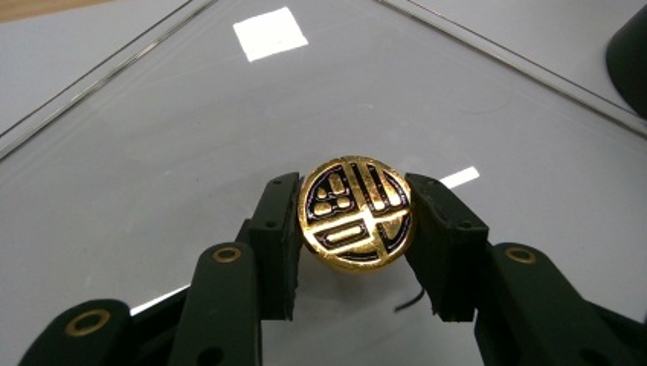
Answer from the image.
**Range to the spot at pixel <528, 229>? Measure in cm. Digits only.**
13.3

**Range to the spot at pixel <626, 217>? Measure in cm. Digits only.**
13.8

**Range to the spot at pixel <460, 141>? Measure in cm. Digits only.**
14.8

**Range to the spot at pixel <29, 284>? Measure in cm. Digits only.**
11.2

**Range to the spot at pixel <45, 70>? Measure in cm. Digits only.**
14.8

